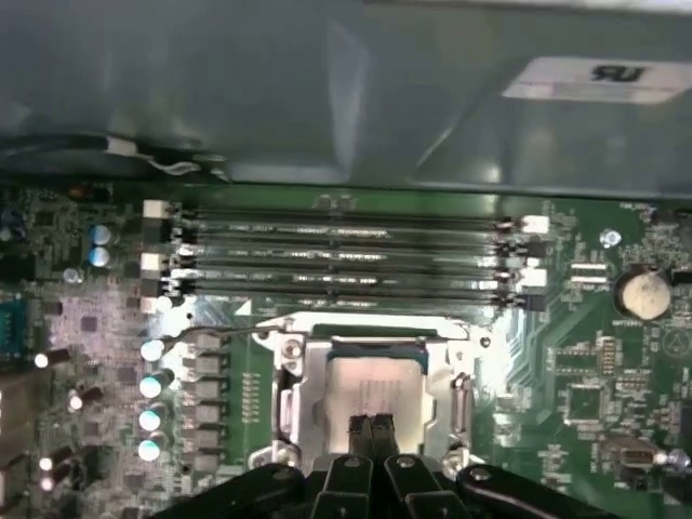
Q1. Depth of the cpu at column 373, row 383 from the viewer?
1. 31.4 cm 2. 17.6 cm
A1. 2.

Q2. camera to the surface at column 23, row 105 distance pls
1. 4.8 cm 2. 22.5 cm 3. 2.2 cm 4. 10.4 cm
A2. 4.

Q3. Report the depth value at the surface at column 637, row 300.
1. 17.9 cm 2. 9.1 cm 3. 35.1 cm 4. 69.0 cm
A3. 1.

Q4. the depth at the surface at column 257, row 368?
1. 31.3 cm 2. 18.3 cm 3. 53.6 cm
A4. 2.

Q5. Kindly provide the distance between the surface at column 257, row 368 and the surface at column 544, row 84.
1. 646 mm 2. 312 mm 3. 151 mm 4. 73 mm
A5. 3.

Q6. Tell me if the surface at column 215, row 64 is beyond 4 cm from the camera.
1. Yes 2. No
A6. 1.

